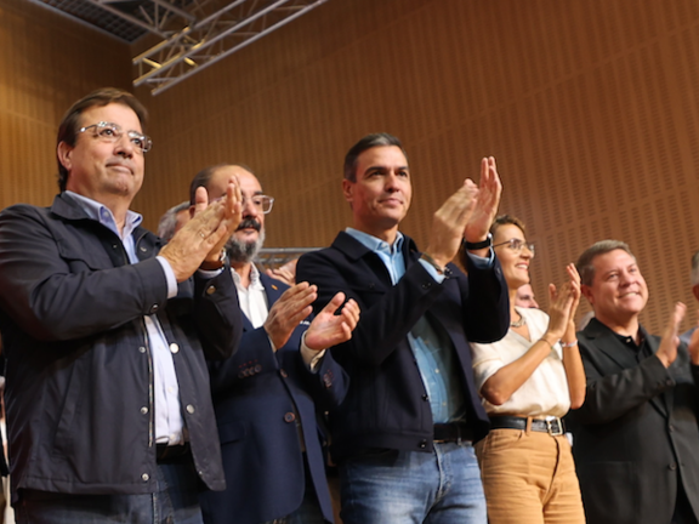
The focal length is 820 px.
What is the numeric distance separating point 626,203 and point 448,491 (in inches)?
172

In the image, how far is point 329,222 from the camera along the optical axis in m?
7.60

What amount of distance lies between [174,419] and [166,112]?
772 cm

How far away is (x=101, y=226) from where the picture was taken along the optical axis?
1.94 meters

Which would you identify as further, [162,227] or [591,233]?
[591,233]

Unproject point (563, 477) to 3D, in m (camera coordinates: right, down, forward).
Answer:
(0.68, 0.69, 2.63)

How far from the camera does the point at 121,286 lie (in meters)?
1.70

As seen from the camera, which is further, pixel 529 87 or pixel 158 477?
pixel 529 87

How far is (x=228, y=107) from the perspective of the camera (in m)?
8.57

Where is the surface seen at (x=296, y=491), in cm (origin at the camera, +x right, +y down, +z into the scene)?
(-13, 55, 198)

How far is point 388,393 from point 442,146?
5.11 meters

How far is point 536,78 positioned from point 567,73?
253mm

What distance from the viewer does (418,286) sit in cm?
219

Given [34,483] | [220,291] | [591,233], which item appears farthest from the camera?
[591,233]

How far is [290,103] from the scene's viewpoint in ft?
26.6

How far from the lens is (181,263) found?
1.80m

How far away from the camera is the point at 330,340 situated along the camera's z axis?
213 cm

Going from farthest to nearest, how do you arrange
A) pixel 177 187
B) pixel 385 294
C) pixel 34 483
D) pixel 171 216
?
pixel 177 187 > pixel 171 216 > pixel 385 294 > pixel 34 483

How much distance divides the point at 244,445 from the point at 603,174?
4.83 metres

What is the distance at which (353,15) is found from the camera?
786cm

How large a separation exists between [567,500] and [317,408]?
95 cm

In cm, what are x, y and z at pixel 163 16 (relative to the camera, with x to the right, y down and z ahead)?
(-187, -247, 829)

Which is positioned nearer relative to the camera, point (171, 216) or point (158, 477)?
point (158, 477)
